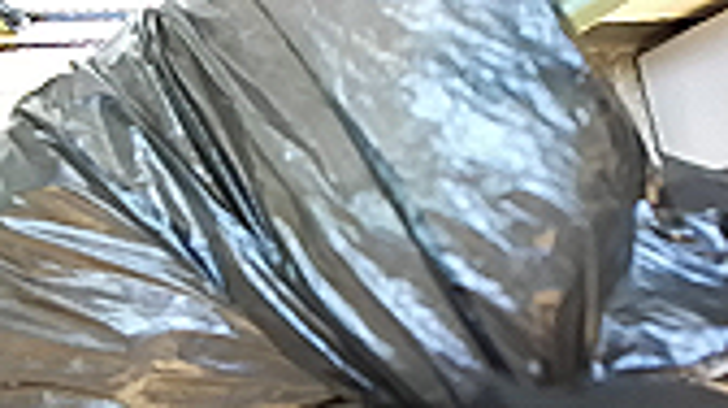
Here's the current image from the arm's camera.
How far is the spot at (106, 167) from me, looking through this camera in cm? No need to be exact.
14 centimetres.
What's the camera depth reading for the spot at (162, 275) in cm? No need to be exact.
14 centimetres.
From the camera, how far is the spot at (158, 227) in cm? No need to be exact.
14 centimetres.
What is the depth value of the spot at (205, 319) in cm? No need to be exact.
14 centimetres.
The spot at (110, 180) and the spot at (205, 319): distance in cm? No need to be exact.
6 centimetres.
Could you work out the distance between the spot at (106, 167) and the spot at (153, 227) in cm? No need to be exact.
3 centimetres.
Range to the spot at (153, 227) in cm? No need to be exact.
14 centimetres.
